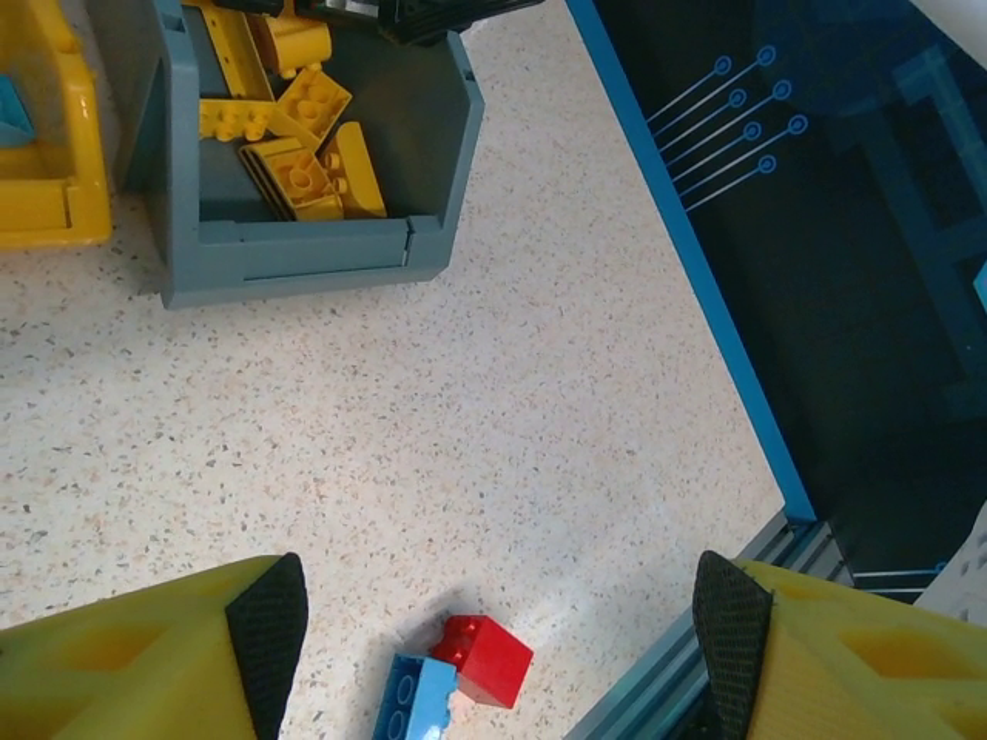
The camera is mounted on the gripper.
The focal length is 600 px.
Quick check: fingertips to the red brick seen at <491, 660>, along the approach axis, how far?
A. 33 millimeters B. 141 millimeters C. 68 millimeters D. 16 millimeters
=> B.
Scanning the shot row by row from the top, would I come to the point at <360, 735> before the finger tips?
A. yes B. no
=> B.
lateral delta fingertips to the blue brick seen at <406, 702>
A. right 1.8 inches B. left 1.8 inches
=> B.
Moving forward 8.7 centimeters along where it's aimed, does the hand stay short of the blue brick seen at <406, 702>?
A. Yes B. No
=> A.
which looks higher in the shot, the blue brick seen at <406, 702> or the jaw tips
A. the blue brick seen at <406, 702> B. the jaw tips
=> B.
